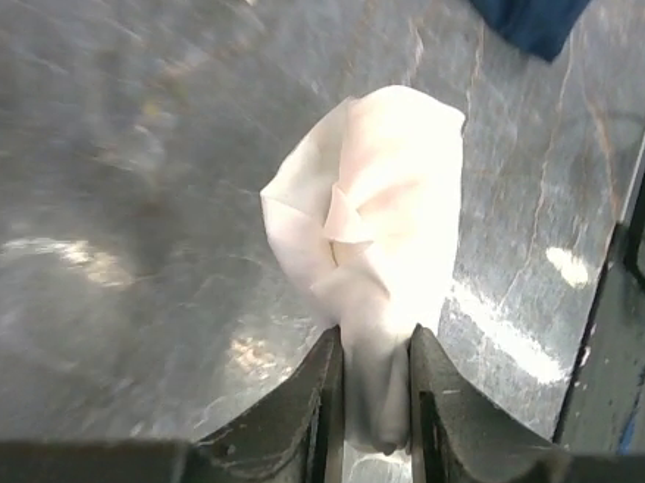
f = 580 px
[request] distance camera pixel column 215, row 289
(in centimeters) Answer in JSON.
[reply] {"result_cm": 20.0}
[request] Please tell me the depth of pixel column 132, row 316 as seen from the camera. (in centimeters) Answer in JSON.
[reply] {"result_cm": 18.4}
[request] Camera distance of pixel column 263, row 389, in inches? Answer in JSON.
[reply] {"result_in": 8.1}
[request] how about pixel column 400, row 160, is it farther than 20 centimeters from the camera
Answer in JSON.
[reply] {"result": false}
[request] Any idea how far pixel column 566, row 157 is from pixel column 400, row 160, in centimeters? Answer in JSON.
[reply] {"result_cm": 22.2}
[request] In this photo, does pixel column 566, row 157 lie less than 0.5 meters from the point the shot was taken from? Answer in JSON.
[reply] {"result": true}
